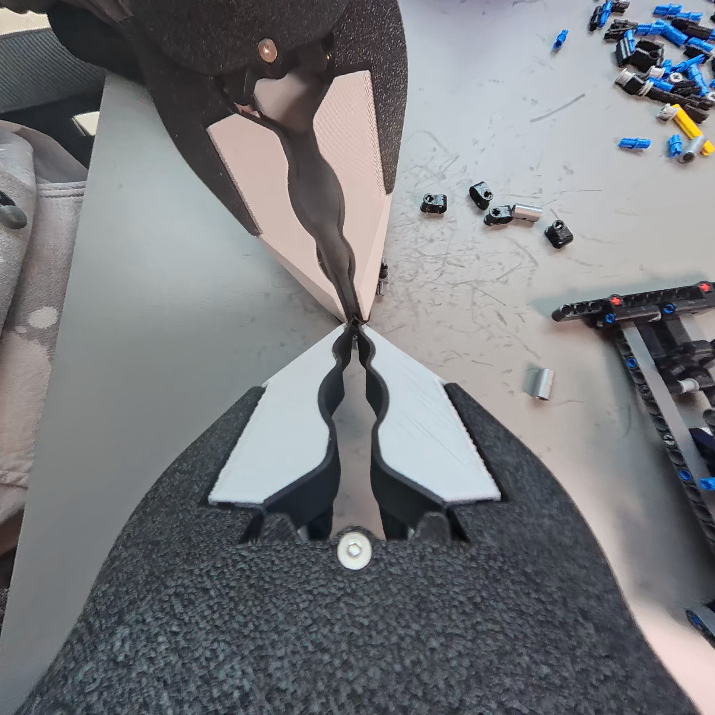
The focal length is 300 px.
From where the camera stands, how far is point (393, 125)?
0.116m

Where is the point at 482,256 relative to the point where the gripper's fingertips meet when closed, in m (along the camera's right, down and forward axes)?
(0.076, -0.047, 0.030)

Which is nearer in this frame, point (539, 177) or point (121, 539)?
point (121, 539)

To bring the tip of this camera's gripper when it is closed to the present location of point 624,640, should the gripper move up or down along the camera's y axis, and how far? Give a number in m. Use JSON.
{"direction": "down", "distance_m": 0.057}

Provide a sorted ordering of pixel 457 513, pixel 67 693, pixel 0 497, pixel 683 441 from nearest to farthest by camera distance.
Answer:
pixel 67 693 → pixel 457 513 → pixel 683 441 → pixel 0 497

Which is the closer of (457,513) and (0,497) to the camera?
(457,513)

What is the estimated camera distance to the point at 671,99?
7.80 inches

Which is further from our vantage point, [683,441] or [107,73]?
[107,73]

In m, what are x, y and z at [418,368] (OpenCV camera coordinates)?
(0.021, 0.004, 0.104)

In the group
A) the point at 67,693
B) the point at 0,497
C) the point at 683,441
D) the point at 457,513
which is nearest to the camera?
the point at 67,693

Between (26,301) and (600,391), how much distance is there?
332mm

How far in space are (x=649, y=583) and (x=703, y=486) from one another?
2.28 inches

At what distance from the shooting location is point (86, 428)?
0.165 m

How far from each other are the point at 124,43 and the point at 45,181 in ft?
0.358

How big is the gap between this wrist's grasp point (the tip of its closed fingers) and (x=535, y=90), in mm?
215

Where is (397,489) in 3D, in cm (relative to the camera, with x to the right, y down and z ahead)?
(0.9, 3.1, 7.0)

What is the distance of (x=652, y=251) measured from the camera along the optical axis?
0.593 ft

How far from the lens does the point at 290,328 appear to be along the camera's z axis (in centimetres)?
17.5

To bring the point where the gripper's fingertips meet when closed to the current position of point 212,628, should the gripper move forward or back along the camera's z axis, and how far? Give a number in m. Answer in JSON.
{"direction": "back", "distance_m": 0.110}

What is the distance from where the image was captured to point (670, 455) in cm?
14.7

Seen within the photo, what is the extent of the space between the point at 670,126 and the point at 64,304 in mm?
401

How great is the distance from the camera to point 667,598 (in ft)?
0.473

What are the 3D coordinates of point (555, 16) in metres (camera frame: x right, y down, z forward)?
(0.144, -0.248, 0.218)

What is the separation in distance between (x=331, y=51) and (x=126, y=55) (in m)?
0.197

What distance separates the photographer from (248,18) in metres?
0.096

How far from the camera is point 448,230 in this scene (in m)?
0.186

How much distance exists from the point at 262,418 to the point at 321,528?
9.9 cm
